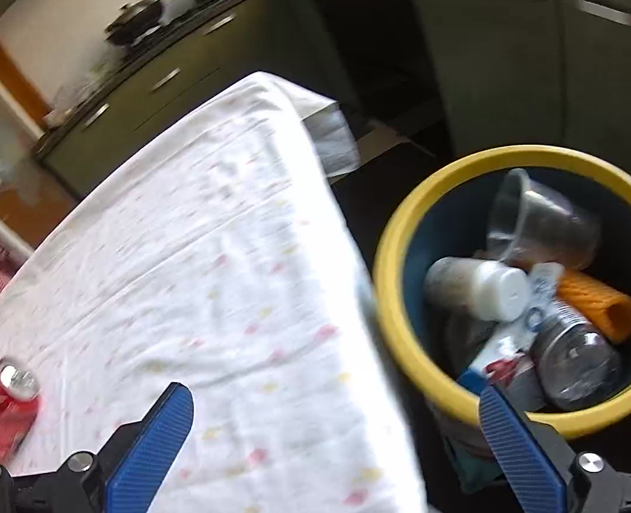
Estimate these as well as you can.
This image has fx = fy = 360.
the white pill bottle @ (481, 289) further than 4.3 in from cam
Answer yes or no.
yes
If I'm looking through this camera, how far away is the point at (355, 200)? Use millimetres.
1238 mm
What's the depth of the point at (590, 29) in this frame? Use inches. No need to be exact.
13 in
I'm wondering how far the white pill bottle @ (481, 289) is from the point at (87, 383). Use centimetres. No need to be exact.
33 cm
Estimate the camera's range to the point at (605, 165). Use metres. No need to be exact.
0.21 m
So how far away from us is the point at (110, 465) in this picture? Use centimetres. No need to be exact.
7 cm
